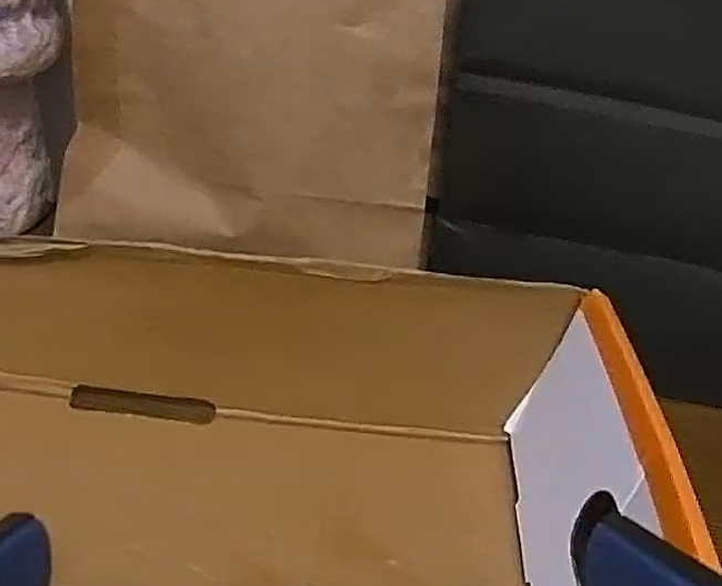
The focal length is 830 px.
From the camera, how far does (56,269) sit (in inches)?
11.55

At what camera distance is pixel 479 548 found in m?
0.265

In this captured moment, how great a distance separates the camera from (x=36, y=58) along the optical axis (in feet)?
1.310

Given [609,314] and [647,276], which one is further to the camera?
[647,276]

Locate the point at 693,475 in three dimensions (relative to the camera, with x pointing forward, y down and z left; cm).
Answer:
(31.2, 7.3, -13.6)

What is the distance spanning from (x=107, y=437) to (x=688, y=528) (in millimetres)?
211

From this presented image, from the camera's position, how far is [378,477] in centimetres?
29.4

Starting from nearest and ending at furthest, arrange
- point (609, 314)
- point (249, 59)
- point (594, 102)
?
point (609, 314) → point (594, 102) → point (249, 59)

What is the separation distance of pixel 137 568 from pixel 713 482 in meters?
0.225

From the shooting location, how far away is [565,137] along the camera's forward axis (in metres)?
0.328

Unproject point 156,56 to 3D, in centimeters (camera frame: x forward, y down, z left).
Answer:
(40.0, -12.2, 10.3)

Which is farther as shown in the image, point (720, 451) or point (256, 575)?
point (720, 451)

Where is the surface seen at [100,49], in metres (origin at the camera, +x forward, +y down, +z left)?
(0.417, -0.133, 0.139)

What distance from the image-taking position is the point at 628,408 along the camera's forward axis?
230 mm

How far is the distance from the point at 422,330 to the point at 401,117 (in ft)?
0.411

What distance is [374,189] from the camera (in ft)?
1.278

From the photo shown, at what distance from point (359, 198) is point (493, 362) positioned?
126 mm

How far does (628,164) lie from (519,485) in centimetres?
13.9

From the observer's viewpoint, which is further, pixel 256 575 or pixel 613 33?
pixel 613 33

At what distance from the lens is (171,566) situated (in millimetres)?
247

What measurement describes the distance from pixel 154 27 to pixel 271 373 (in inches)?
7.86

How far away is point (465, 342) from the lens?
0.974ft

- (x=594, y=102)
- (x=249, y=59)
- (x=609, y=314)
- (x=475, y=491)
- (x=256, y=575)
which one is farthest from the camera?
(x=249, y=59)
